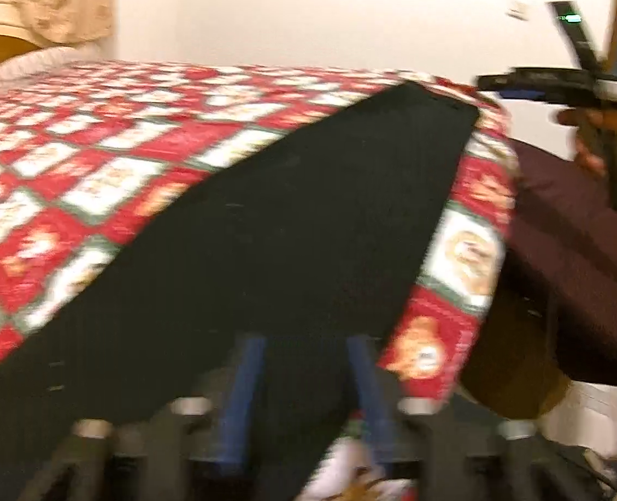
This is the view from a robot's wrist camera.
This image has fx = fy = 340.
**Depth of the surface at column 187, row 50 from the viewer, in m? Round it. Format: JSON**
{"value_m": 1.78}

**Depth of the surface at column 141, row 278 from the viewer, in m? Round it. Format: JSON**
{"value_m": 0.17}

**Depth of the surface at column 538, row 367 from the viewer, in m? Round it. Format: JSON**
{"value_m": 0.42}

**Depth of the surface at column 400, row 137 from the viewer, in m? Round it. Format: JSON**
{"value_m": 0.29}

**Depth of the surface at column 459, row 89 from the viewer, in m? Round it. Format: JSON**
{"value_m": 0.57}

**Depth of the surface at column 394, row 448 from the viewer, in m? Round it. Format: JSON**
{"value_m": 0.07}

